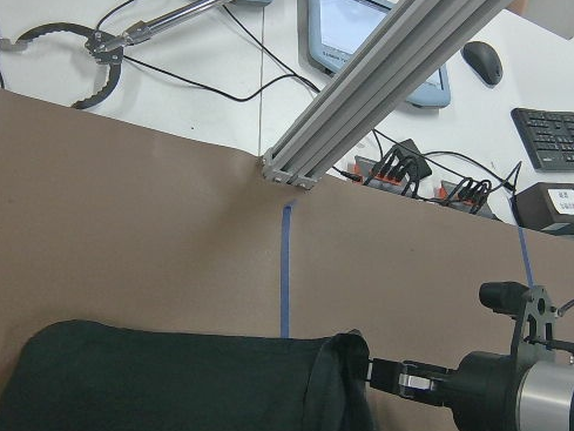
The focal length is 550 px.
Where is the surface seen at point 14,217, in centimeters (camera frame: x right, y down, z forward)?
(-24.5, 0.2, 50.4)

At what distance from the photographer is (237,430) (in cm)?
50.3

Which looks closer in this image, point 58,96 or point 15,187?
point 15,187

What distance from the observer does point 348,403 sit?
540 millimetres

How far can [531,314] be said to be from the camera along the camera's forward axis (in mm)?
450

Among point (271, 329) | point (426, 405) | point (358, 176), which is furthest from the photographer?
point (358, 176)

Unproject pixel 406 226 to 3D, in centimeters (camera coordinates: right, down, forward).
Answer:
(15.9, 1.4, 72.1)

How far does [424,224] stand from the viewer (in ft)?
2.418

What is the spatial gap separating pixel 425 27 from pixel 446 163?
1.827 feet

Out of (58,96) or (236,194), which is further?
(58,96)

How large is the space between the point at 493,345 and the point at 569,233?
41.0 cm

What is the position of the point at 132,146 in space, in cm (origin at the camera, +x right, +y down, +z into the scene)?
(-16.4, -7.4, 58.6)

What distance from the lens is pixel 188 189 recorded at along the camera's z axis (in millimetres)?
595

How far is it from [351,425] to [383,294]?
0.174 meters

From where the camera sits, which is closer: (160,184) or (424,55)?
(424,55)

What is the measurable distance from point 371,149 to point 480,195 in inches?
7.71

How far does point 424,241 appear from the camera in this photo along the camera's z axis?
724 mm

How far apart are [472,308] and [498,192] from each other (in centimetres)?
36.0

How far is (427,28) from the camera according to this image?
0.435 m

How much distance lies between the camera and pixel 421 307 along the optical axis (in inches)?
26.69

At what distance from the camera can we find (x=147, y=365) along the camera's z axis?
0.492 meters

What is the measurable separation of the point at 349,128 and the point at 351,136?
0.048 ft

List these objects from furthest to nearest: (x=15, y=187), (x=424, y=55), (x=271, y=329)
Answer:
1. (x=271, y=329)
2. (x=15, y=187)
3. (x=424, y=55)
